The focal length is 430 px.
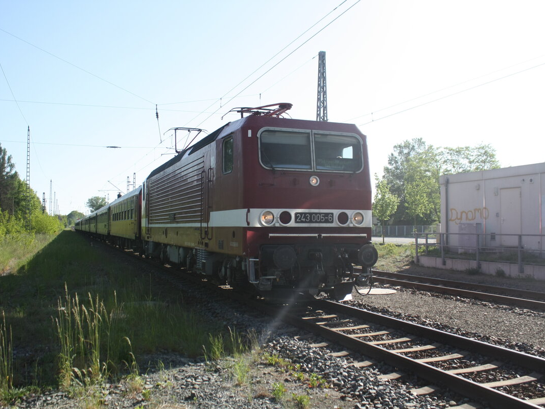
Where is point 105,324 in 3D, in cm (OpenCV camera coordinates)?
(-243, 175, 628)

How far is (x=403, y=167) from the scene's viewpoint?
3018 inches

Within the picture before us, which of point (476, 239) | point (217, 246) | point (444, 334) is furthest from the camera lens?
point (476, 239)

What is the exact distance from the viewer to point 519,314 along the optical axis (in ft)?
25.2

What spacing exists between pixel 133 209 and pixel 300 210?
1459cm

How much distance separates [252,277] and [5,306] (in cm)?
474

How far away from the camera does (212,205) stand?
28.0 ft

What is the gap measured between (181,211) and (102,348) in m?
6.14

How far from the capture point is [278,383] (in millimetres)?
4382

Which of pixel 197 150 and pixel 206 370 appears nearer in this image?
pixel 206 370

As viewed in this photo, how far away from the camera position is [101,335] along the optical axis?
224 inches

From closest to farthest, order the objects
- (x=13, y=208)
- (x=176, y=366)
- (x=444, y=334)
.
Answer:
1. (x=176, y=366)
2. (x=444, y=334)
3. (x=13, y=208)

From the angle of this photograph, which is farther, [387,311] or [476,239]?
[476,239]

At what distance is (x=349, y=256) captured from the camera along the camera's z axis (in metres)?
7.76

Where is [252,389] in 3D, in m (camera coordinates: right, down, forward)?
(-0.20, 1.80, 4.21)

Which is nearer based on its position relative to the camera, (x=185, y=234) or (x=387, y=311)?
(x=387, y=311)

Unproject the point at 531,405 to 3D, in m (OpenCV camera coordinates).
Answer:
(2.14, 1.66, 3.65)

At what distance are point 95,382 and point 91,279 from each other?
678 centimetres

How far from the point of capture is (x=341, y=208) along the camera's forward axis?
7.78 meters

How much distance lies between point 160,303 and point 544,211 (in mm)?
12394

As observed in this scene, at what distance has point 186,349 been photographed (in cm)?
541

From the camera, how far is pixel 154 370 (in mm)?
4739

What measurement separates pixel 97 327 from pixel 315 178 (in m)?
4.16
